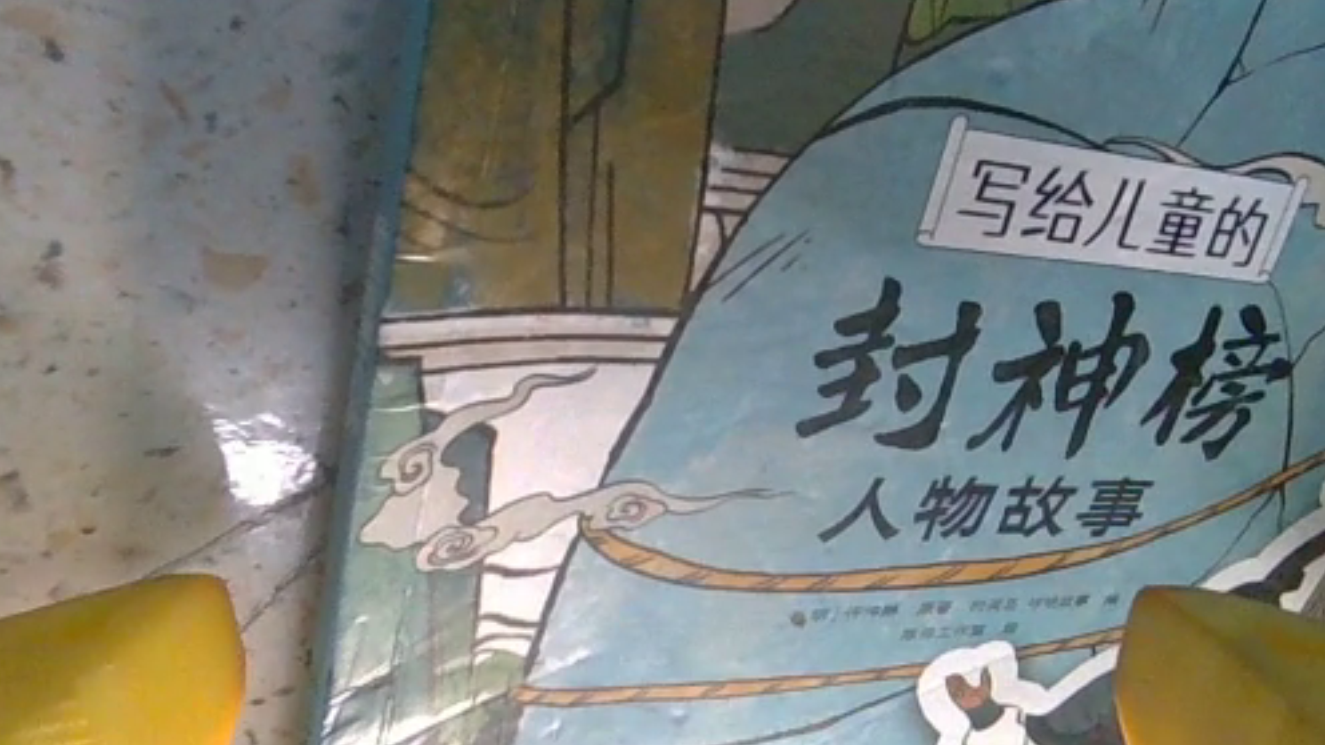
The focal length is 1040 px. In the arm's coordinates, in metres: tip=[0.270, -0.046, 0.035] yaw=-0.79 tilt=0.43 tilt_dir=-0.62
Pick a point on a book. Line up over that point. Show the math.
Book: at (930, 313)
Going straight down, the gripper lands at: (598, 512)
Gap right in the picture ≈ 0.040 m
Gap up in the picture ≈ 0.016 m
Picture right, in the arm's axes = (cos(yaw), sin(yaw)) = (cos(-0.79), sin(-0.79)) = (0.704, -0.710)
Picture up, in the arm's axes = (-sin(yaw), cos(yaw)) = (0.710, 0.704)
Move = gap right × picture right + gap up × picture up = 0.040 × (0.704, -0.710) + 0.016 × (0.710, 0.704) = (0.040, -0.017) m
Goal = tip + move = (0.270, -0.046) + (0.040, -0.017) = (0.310, -0.063) m
Distance to move = √(0.040² + (-0.017)²) = 0.043 m
Already lined up (within 0.02 m)? 0.043 ≥ 0.02, so no
